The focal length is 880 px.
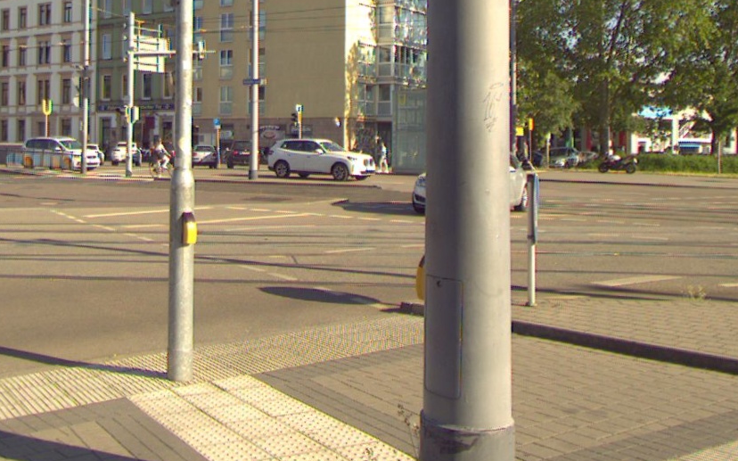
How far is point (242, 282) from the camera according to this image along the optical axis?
30.3 ft

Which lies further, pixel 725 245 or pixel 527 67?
pixel 527 67

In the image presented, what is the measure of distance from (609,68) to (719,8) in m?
15.7

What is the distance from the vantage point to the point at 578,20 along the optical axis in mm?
57981

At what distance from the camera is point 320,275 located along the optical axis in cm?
960

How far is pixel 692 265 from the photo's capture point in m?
11.9

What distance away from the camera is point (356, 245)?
493 inches

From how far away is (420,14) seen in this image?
3.12 metres

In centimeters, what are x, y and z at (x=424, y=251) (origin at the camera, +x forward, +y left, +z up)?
(324, -18, -7)

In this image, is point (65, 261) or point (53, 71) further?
point (53, 71)

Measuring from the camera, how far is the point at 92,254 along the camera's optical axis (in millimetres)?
10837

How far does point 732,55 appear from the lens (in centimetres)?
6386

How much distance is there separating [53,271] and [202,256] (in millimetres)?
2148

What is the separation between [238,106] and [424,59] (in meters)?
63.3

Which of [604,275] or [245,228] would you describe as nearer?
[604,275]

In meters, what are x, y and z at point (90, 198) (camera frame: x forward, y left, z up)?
(20.48, 6.70, 0.69)

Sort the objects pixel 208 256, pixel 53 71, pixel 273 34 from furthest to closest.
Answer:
1. pixel 53 71
2. pixel 273 34
3. pixel 208 256

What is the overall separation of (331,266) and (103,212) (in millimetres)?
7631

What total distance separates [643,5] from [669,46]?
11.6 ft

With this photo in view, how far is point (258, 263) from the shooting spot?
10.3m

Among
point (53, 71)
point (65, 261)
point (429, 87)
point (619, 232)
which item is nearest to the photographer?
point (429, 87)

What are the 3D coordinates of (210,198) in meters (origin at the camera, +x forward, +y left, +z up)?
(20.63, 3.76, 0.70)

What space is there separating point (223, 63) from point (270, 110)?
5.86 meters
